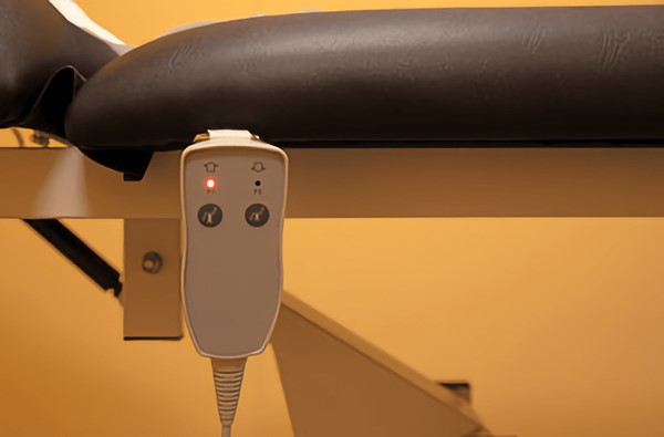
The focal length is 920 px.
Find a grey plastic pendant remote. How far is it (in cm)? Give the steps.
Location: (232, 241)
Endpoints: (230, 356), (235, 131)
Apparent size = sqrt((235 - 230)^2 + (356 - 131)^2) = 225 px
True size: about 15.3 cm
Distance = focal length * true size / apparent size = 920 * 15.3 / 225 = 62.6 cm
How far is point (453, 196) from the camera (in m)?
0.739
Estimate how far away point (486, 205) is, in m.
0.740
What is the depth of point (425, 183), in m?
0.737
